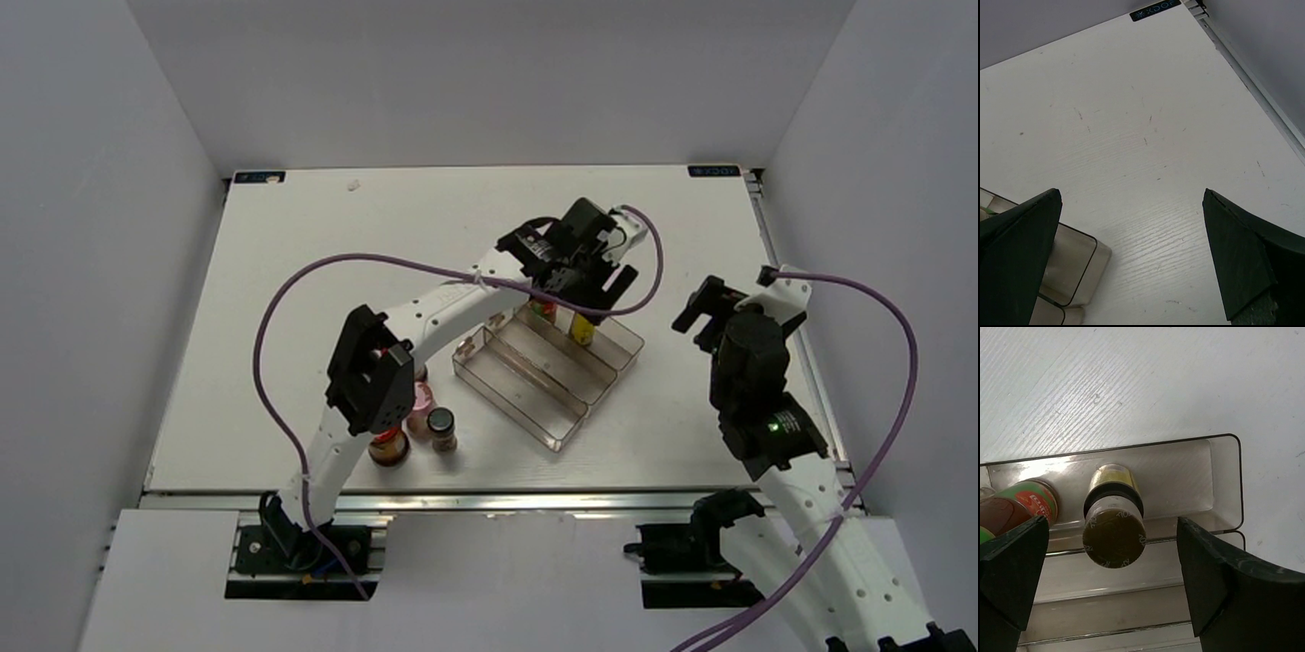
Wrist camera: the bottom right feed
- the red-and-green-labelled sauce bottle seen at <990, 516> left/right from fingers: 7 cm left
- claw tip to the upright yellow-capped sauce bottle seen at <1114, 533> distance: 3 cm
